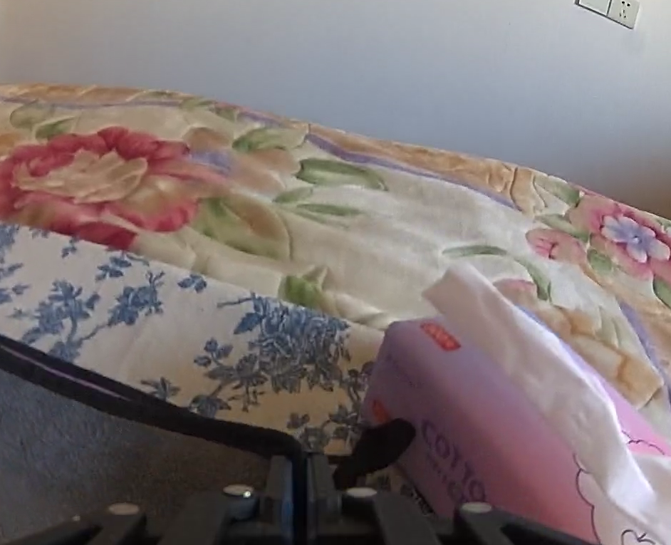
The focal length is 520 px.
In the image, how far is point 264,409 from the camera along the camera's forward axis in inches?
9.44

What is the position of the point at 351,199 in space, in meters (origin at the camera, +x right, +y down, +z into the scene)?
(0.017, -0.078, 0.558)

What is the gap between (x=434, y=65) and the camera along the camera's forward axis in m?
1.349

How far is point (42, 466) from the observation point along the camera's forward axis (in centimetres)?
17.0

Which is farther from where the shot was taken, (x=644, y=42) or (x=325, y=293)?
(x=644, y=42)

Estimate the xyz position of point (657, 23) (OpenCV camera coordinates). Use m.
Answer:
(0.889, -0.717, 1.143)

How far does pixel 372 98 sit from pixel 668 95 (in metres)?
0.860

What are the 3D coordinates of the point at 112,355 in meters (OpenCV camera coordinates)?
(-0.112, 0.040, 0.247)

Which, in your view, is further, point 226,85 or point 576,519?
point 226,85

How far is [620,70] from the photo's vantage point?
1234 mm

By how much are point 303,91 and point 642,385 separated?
128.4 cm

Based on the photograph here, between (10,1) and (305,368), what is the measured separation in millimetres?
1895

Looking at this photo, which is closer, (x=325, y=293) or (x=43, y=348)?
(x=43, y=348)

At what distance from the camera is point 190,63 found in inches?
57.43

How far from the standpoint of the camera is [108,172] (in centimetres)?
50.7

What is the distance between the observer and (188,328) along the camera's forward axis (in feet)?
0.917

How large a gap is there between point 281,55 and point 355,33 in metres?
0.219

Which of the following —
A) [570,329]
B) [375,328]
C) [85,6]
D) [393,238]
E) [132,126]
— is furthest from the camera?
[85,6]

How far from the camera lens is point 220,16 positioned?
4.528 ft

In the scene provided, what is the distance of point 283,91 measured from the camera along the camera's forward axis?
1.458 m

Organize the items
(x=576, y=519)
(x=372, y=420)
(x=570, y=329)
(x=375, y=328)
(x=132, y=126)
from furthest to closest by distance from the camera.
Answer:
(x=132, y=126), (x=570, y=329), (x=375, y=328), (x=372, y=420), (x=576, y=519)

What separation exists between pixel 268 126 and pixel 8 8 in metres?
1.502

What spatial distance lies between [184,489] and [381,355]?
101 millimetres
